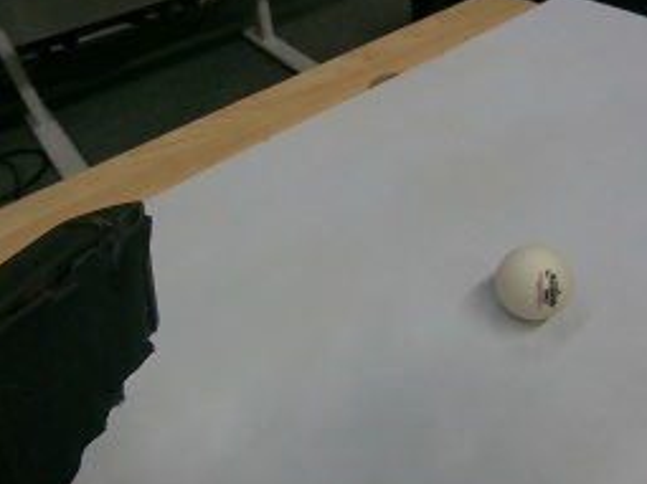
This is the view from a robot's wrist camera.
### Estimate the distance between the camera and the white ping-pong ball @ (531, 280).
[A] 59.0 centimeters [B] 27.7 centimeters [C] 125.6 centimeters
B

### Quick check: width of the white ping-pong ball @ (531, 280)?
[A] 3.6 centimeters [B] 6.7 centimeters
A

